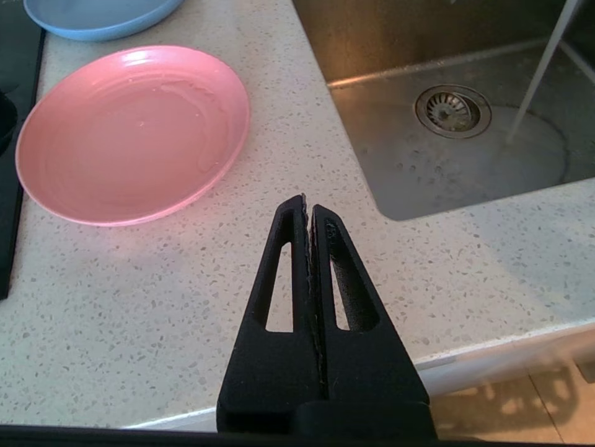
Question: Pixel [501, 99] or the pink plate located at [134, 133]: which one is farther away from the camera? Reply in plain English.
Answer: Comparing the pink plate located at [134, 133] and pixel [501, 99], the more distant object is pixel [501, 99].

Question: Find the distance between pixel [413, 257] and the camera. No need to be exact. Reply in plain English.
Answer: Along the camera's viewing axis, pixel [413, 257] is 30 cm out.

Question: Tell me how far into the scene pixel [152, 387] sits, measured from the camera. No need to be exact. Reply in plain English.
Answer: The picture puts pixel [152, 387] at a depth of 25 cm.

